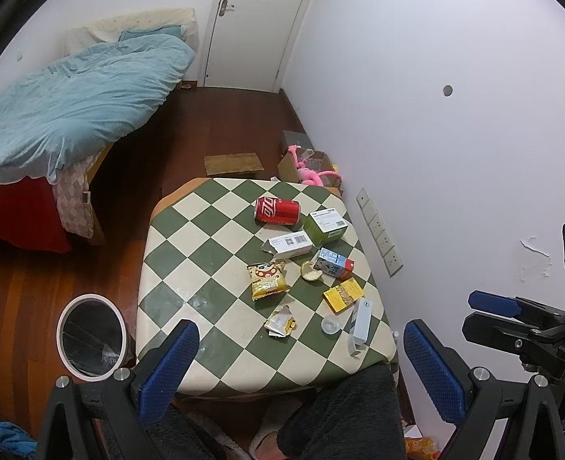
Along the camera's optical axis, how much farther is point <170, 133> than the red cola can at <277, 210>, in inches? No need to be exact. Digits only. 39
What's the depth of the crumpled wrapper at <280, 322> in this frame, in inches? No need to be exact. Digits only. 19
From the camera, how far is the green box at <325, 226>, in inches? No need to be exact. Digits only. 24
